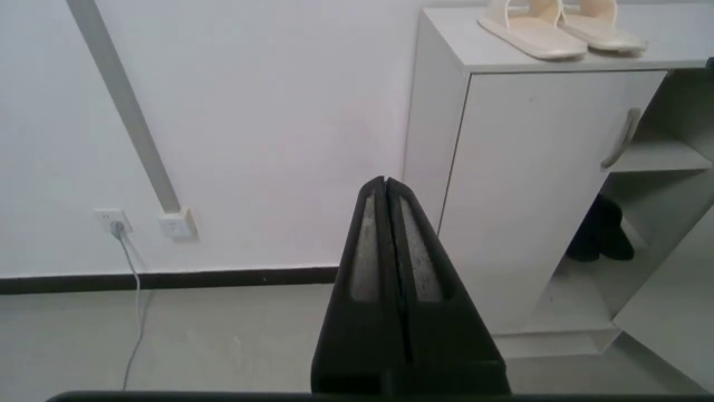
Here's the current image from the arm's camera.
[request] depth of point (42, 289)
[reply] 35.9 inches
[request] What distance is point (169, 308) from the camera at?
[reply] 35.6 inches
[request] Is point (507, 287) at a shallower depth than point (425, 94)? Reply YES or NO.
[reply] NO
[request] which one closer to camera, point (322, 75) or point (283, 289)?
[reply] point (322, 75)
